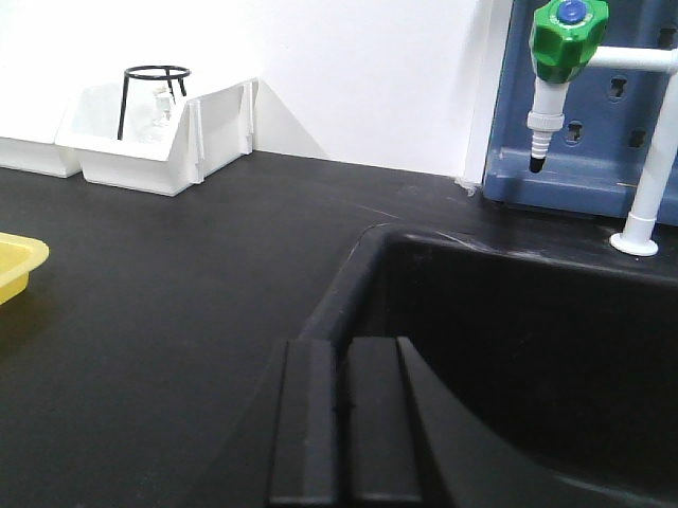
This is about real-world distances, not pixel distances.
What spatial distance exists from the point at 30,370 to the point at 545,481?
1.231 feet

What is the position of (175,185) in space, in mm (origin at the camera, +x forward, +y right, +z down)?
(641, -196, -59)

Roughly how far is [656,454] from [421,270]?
322 millimetres

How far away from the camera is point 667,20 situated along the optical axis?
583 millimetres

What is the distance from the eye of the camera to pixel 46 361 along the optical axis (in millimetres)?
368

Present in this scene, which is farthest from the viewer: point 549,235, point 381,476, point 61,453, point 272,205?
point 272,205

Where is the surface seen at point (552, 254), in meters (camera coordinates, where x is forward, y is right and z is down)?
(0.533, 0.217, 0.020)

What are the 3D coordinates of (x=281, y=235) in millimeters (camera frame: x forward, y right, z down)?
(554, -58, 1)

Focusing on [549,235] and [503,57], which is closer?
[549,235]

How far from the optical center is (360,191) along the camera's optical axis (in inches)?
26.27

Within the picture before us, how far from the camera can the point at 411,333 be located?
2.069 ft

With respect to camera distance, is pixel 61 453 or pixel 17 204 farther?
pixel 17 204

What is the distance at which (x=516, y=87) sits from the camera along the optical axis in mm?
649

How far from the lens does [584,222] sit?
0.595 meters

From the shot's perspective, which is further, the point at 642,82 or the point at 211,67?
the point at 211,67

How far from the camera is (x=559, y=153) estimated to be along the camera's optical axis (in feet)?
2.141

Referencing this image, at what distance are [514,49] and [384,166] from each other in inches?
8.98

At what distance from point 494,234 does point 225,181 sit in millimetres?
342

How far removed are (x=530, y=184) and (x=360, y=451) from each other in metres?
0.570

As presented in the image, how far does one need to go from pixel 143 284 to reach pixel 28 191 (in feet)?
0.924

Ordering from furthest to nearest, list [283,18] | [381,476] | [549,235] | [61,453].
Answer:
[283,18] → [549,235] → [61,453] → [381,476]

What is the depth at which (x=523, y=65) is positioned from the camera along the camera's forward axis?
0.635m

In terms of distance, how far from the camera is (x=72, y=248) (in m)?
0.513
